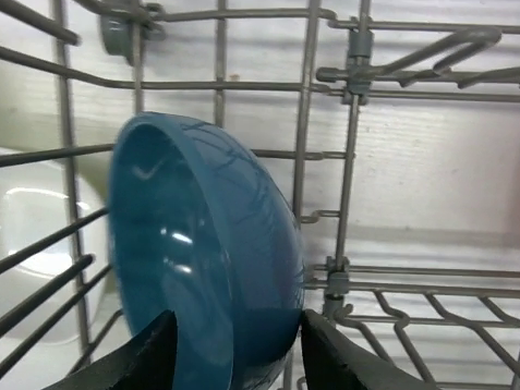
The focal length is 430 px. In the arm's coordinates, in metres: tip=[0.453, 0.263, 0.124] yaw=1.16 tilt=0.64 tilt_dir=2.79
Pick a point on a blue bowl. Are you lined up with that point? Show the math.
Blue bowl: pixel (219, 234)
Where the gripper would land if lowered straight down: (240, 310)
Gap right in the picture ≈ -0.003 m
Gap up in the picture ≈ 0.032 m
Picture right, in the arm's axes = (cos(yaw), sin(yaw)) = (cos(1.16), sin(1.16)) = (0.399, 0.917)
Picture up, in the arm's axes = (-sin(yaw), cos(yaw)) = (-0.917, 0.399)
Move = gap right · picture right + gap up · picture up = -0.003 · (0.399, 0.917) + 0.032 · (-0.917, 0.399) = (-0.031, 0.010) m
Goal = tip + move = (0.453, 0.263) + (-0.031, 0.010) = (0.422, 0.273) m
Distance to move = √((-0.031)² + 0.010²) = 0.033 m
Lined up (within 0.02 m)? 0.033 ≥ 0.02, so no
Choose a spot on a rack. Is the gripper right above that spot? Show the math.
Rack: pixel (338, 279)
Where the gripper would land if lowered straight down: (240, 310)
Gap right in the picture ≈ 0.048 m
Gap up in the picture ≈ -0.012 m, ignoring height (the point only appears above the landing spot because of the viewpoint)
Picture right, in the arm's axes = (cos(yaw), sin(yaw)) = (cos(1.16), sin(1.16)) = (0.399, 0.917)
Picture up, in the arm's axes = (-sin(yaw), cos(yaw)) = (-0.917, 0.399)
Move = gap right · picture right + gap up · picture up = 0.048 · (0.399, 0.917) + (-0.012) · (-0.917, 0.399) = (0.030, 0.039) m
Goal = tip + move = (0.453, 0.263) + (0.030, 0.039) = (0.483, 0.302) m
Distance to move = √(0.030² + 0.039²) = 0.049 m
Lined up (within 0.02 m)? 0.049 ≥ 0.02, so no
